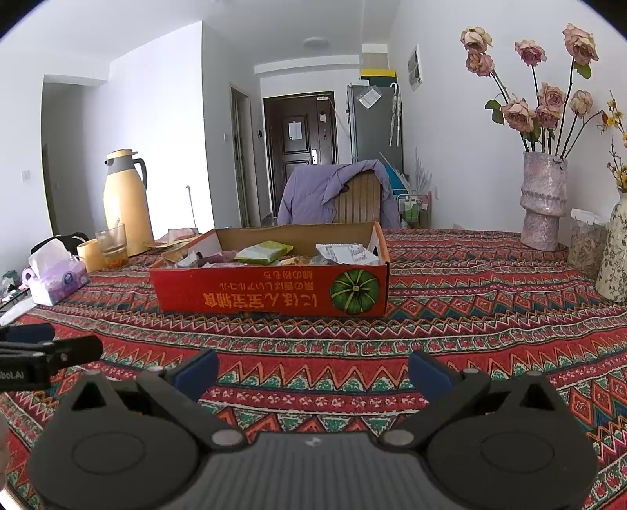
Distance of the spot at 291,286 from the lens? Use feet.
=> around 1.1 feet
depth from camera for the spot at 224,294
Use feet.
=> around 1.2 feet
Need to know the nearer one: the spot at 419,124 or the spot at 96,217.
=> the spot at 419,124
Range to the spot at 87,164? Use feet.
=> around 8.6 feet
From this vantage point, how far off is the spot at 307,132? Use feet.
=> around 14.5 feet
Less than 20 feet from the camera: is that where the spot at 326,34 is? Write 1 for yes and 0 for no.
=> 1
